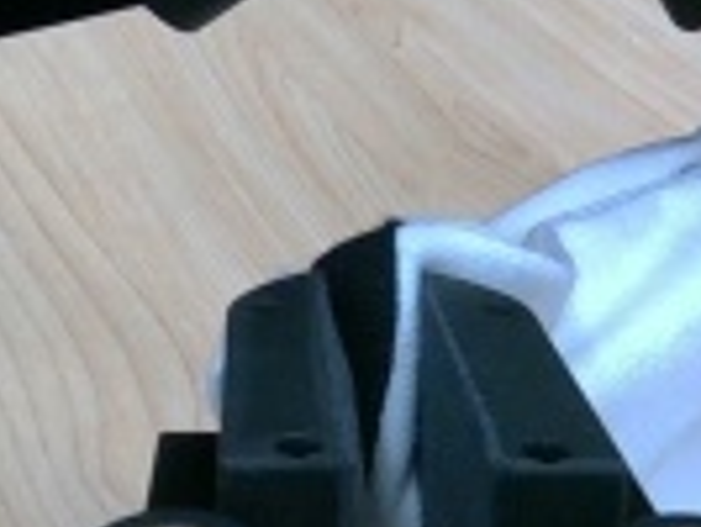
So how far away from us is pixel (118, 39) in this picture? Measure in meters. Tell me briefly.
Looking through the camera, pixel (118, 39) is about 0.423 m away.
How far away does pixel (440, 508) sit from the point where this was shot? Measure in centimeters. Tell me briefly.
The camera is separated from pixel (440, 508) by 9.2 cm.
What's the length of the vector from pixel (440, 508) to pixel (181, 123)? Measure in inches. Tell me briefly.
Measured point to point, pixel (440, 508) and pixel (181, 123) are 12.3 in apart.
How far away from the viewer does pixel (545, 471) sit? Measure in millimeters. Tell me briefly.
Pixel (545, 471) sits 77 mm from the camera.
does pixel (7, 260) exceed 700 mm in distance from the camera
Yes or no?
No.
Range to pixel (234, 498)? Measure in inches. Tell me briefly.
The camera is separated from pixel (234, 498) by 3.0 in.
